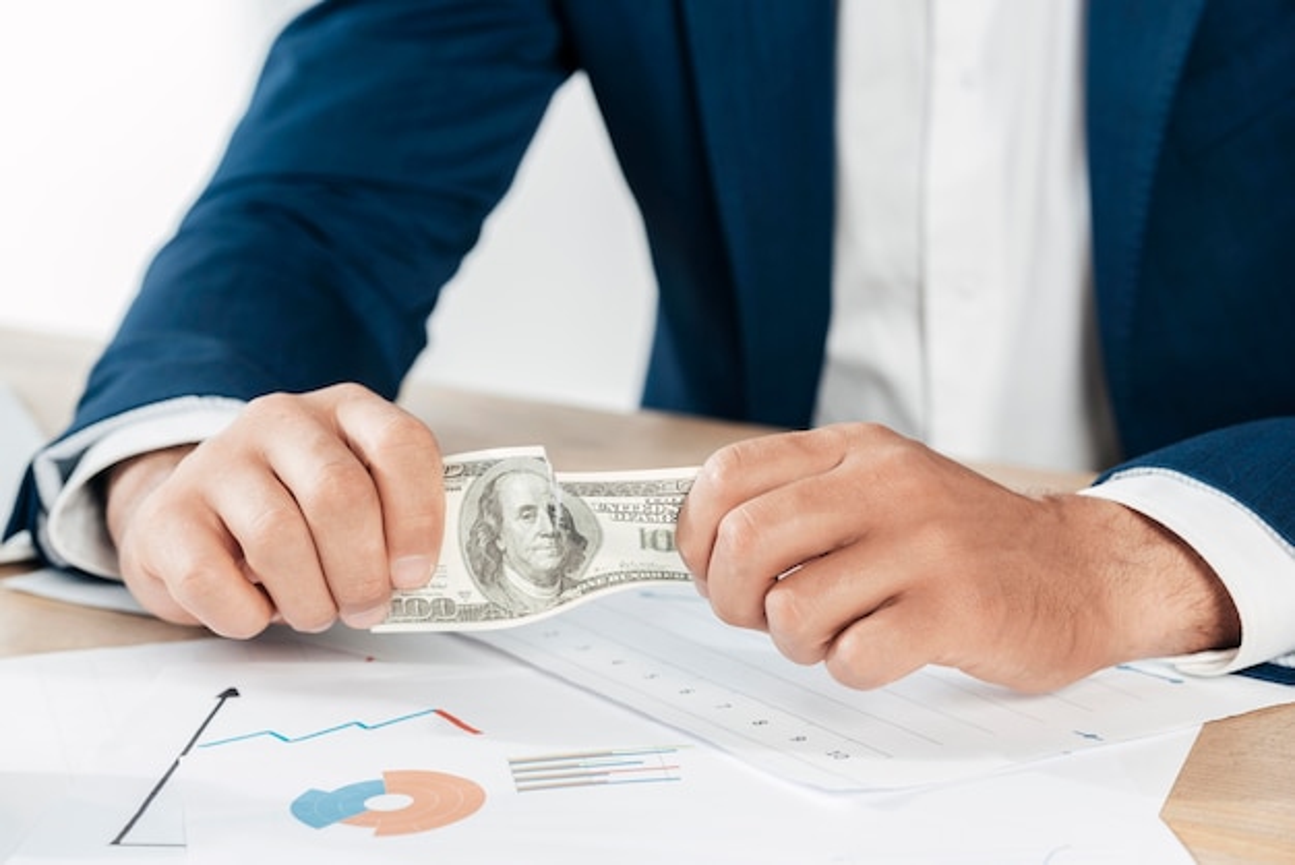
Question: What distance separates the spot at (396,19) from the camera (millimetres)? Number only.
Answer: 819

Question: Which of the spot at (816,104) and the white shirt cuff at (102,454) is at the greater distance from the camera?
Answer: spot at (816,104)

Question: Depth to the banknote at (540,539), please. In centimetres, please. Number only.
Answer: 56.3

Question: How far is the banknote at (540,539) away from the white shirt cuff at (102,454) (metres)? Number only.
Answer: 0.137

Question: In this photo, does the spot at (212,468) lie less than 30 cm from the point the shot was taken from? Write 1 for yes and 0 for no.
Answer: 0

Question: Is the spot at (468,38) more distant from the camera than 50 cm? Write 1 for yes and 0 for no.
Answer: 1

